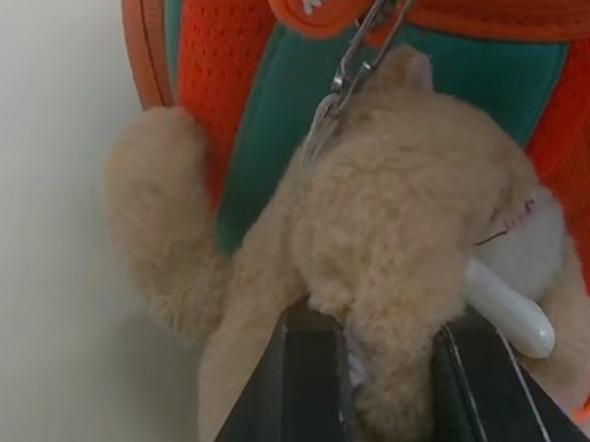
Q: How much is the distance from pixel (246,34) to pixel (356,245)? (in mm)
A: 44
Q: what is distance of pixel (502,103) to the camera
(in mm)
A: 104
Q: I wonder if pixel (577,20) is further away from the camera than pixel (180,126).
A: no
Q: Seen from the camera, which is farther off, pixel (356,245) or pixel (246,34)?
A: pixel (246,34)
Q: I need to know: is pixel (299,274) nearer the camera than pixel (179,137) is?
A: yes
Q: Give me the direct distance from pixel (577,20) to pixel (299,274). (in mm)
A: 56
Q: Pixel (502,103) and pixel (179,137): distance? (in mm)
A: 57
